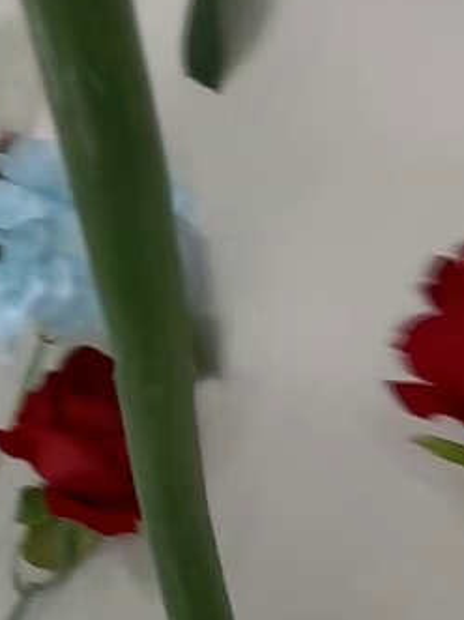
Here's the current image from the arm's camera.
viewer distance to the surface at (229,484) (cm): 32.8
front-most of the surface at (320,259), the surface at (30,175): surface at (320,259)
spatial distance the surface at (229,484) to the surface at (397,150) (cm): 16.5
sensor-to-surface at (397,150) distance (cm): 32.0
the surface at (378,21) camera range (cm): 35.9
